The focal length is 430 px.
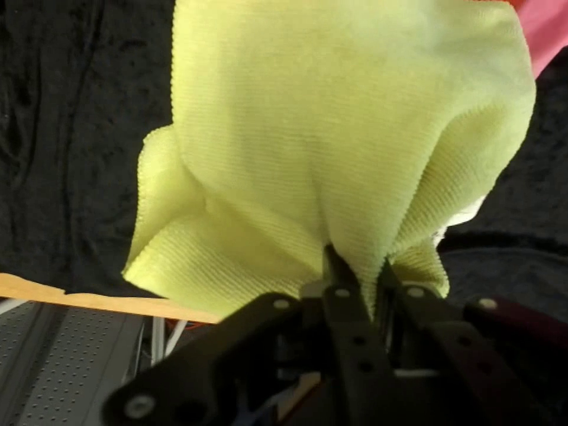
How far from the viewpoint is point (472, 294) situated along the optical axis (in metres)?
0.509

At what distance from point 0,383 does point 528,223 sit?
1082 millimetres

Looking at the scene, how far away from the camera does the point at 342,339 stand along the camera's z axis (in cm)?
9.8

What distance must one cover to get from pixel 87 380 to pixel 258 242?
1.194 m

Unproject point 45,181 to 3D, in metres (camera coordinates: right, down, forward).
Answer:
(-0.234, -0.031, 0.422)

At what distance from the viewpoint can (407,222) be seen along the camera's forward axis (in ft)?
0.492

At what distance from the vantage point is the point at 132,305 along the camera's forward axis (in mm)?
471

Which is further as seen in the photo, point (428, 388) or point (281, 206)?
point (281, 206)

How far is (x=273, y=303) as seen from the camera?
121 mm

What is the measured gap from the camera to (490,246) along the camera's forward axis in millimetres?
482

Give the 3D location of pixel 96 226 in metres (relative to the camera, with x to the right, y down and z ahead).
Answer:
(-0.194, 0.014, 0.445)

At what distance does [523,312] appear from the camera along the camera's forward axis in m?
0.119

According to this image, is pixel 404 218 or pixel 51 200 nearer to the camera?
pixel 404 218

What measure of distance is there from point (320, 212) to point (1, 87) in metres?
0.358

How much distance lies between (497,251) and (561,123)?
145 millimetres

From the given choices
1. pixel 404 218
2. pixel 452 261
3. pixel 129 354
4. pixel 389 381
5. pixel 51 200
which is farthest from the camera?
pixel 129 354

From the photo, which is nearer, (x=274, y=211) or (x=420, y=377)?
(x=420, y=377)

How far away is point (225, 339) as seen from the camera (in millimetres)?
104

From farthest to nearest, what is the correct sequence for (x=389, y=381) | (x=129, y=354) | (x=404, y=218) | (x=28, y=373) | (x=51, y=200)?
(x=129, y=354) > (x=28, y=373) > (x=51, y=200) > (x=404, y=218) > (x=389, y=381)

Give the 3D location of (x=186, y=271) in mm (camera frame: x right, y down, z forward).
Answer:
(-37, 23, 165)

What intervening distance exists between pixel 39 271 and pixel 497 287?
0.510 m

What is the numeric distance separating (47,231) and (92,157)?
0.099m

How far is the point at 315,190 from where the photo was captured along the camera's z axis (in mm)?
157
